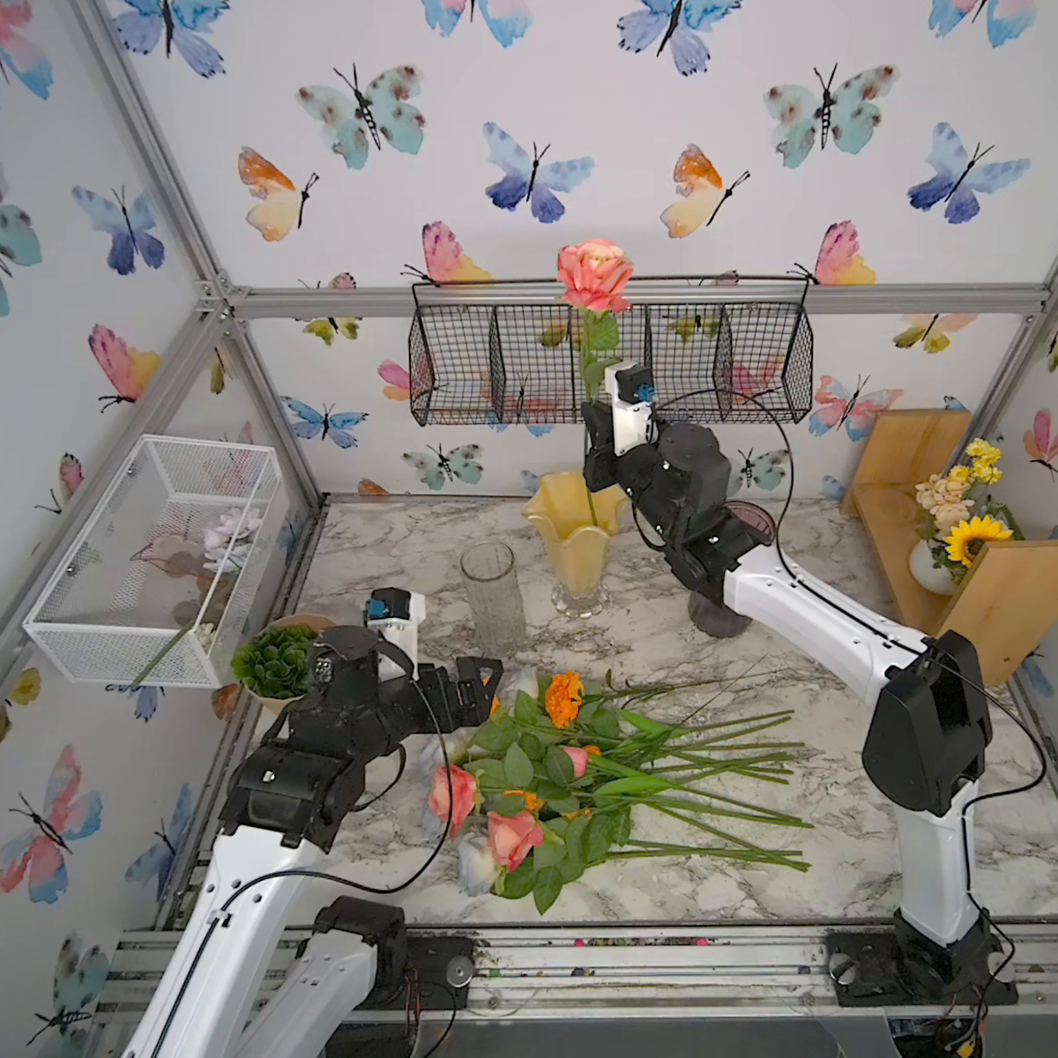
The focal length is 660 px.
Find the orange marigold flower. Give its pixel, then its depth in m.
(564, 693), 0.880 m
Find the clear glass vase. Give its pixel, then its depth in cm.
(488, 566), 95.5 cm
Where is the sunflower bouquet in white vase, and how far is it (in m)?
(955, 530), 0.838 m
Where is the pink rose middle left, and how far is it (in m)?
(456, 788), 0.766 m
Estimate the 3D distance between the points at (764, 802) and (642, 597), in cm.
36.7
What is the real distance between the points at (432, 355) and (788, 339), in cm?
53.4
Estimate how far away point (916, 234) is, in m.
0.892
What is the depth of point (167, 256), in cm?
86.7
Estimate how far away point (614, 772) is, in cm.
84.9
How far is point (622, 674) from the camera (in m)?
1.004
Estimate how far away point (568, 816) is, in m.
0.805
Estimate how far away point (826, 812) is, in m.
0.875
